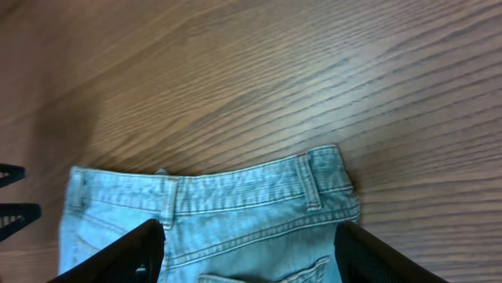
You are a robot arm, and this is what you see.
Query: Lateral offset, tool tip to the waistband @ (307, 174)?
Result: right 54 millimeters
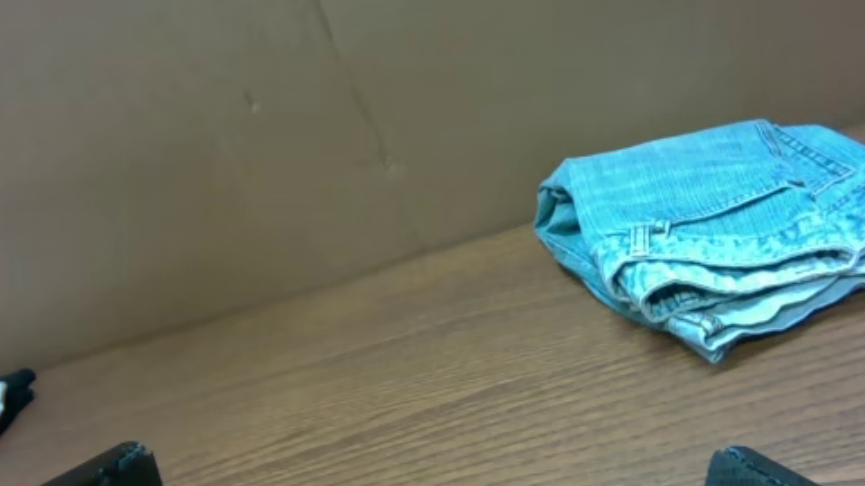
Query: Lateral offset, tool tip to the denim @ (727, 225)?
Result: right 208 millimeters
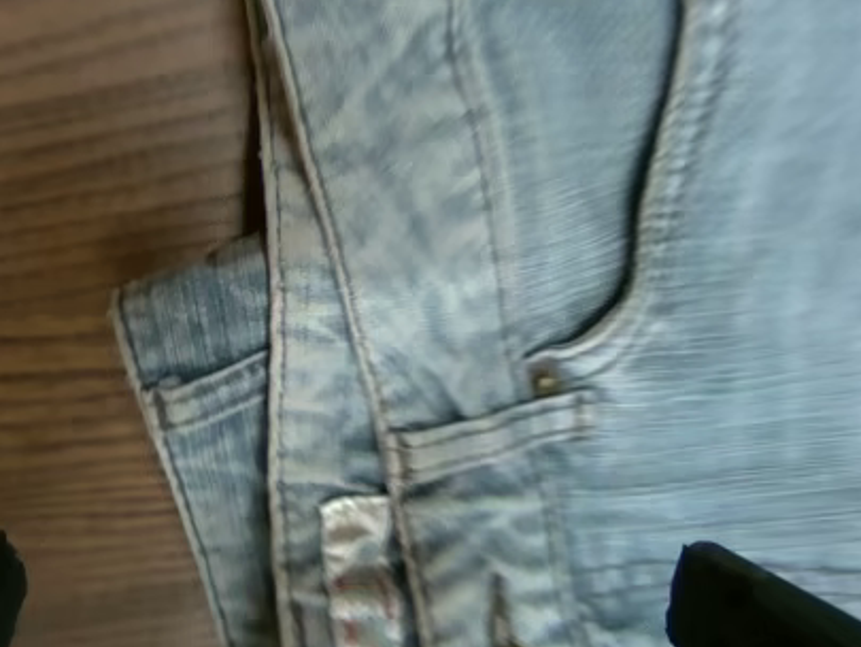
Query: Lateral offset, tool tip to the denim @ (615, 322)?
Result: right 74 millimeters
